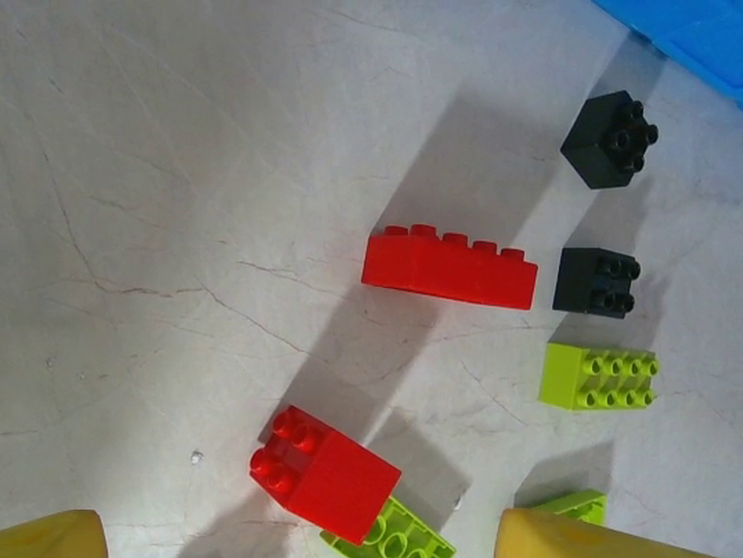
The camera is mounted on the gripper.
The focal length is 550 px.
The horizontal direction the green brick @ (601, 378) must move in the image to reach the short red brick @ (324, 475) is left.
Moving the short red brick @ (324, 475) over to the long red brick @ (451, 267) requires a horizontal shift in the frame to the right.
Toward the green brick @ (601, 378), the long red brick @ (451, 267) must move in the image in this vertical direction: down.
The vertical direction in the picture that takes the short red brick @ (324, 475) to the long red brick @ (451, 267) is up.
